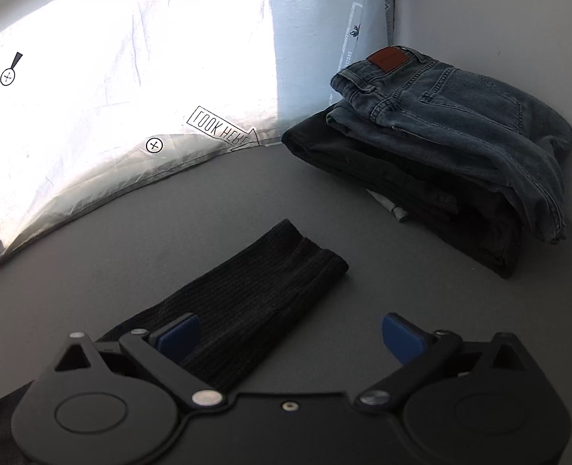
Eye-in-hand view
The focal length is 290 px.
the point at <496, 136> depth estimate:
9 in
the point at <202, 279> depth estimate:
11 in
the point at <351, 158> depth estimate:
13 in
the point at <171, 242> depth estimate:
13 in
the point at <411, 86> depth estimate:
13 in
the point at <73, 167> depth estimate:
15 in
